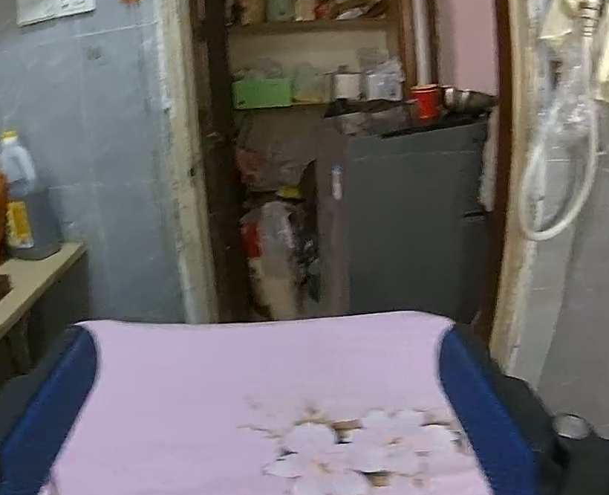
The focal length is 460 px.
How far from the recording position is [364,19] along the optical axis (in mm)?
1907

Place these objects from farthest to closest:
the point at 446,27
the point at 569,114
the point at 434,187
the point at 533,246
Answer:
the point at 446,27 > the point at 434,187 > the point at 533,246 > the point at 569,114

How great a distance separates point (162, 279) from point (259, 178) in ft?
3.605

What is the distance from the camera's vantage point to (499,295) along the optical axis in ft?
3.368

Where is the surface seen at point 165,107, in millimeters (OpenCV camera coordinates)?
(-253, -256, 785)

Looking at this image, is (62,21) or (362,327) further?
(62,21)

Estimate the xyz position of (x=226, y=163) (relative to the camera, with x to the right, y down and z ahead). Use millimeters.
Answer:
(-286, -307, 1635)

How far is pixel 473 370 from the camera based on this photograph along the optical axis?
0.323 ft

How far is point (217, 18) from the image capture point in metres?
1.483

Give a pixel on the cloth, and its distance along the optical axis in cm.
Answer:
(231, 388), 46.7 cm

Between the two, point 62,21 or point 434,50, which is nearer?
point 62,21

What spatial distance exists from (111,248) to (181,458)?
60.3 cm

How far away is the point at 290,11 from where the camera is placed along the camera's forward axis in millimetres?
1857

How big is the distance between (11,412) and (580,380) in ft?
3.509

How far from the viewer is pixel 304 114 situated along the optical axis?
200.1cm

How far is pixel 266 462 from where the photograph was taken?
0.373 metres

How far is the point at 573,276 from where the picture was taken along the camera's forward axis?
0.899 meters

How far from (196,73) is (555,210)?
31.67 inches
